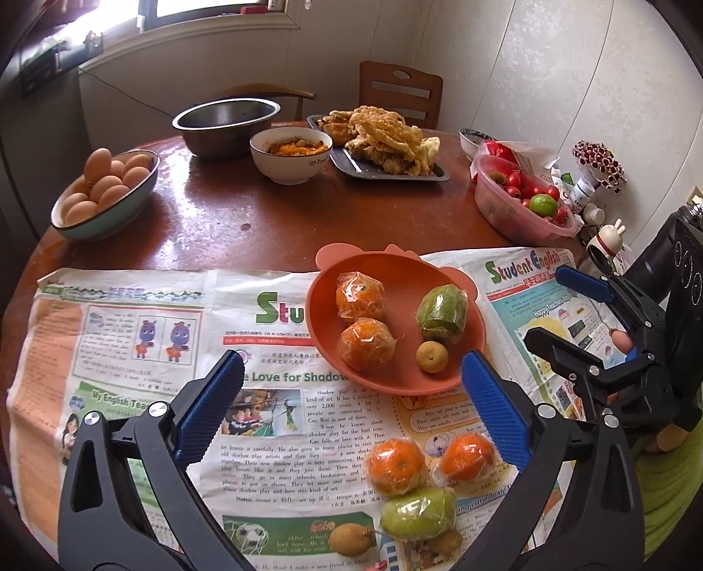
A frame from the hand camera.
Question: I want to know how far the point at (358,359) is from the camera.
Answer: The point at (358,359) sits about 7.3 in away.

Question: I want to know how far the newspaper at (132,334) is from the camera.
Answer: The newspaper at (132,334) sits about 7.1 in away.

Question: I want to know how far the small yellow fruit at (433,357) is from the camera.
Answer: The small yellow fruit at (433,357) sits about 7.8 in away.

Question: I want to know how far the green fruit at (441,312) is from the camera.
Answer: The green fruit at (441,312) sits about 8.1 in away.

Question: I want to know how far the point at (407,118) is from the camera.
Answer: The point at (407,118) sits about 41.8 in away.

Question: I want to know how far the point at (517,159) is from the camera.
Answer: The point at (517,159) sits about 16.5 in away.

